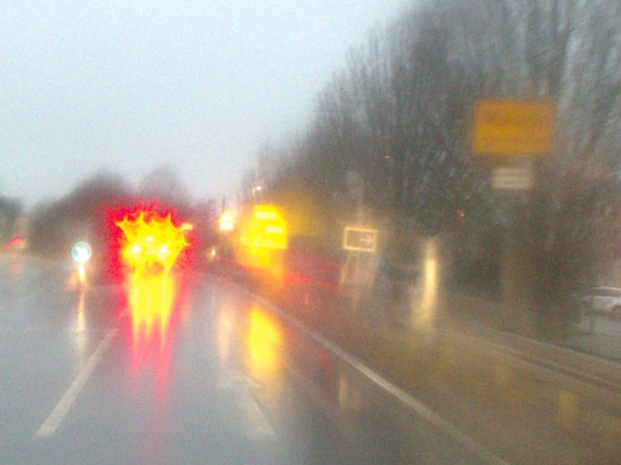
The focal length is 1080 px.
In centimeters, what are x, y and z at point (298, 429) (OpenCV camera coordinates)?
(-51, 806, 4616)

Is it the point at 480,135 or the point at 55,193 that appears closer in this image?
the point at 480,135

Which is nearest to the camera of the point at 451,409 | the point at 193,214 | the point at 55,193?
the point at 451,409

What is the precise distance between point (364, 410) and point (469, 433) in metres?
15.7

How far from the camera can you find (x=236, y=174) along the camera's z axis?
1826 inches

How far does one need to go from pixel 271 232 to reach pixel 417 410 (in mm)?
36039

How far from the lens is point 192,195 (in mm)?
53355

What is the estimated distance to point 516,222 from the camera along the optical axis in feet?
67.9

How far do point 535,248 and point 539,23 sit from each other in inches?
159

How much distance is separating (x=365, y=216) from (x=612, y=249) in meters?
5.99

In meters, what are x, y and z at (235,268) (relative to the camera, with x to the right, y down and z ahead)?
(-3.73, 1.71, 53.38)

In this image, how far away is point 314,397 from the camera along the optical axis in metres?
46.2

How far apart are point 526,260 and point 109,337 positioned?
15959 millimetres

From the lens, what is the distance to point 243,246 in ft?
153

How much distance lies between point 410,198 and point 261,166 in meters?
26.1

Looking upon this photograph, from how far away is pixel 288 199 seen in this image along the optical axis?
4666cm

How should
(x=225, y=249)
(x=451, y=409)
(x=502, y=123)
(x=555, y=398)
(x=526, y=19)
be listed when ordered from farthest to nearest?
(x=225, y=249) → (x=526, y=19) → (x=502, y=123) → (x=555, y=398) → (x=451, y=409)

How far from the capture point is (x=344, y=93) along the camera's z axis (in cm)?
3254

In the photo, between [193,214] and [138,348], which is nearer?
[138,348]

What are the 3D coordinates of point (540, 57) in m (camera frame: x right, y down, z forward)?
(4.04, -2.95, 19.42)

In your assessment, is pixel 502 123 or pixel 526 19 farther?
pixel 526 19

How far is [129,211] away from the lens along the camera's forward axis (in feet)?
109

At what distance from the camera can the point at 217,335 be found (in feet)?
175
